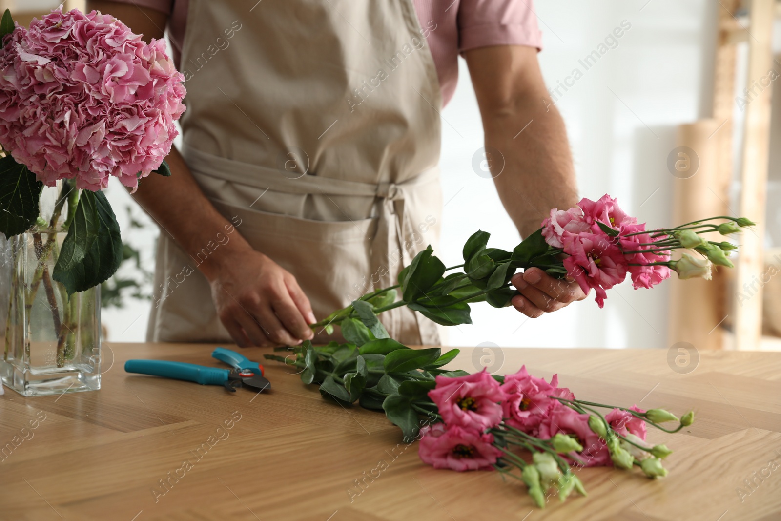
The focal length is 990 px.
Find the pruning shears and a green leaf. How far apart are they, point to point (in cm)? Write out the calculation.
Pruning shears: at (206, 372), depth ≈ 123.2 cm
Green leaf: at (96, 253), depth ≈ 112.2 cm
Offset across the image ≈ 18.1 cm
Depth offset = 123.2 − 112.2 = 11.0 cm
Distance = √(offset across the image² + depth offset²) = √(18.1² + 11.0²) = 21.2 cm
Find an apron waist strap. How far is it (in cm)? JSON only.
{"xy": [297, 179], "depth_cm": 156.6}
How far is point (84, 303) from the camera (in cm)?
116.9
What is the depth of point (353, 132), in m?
1.577
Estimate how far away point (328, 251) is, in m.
1.569
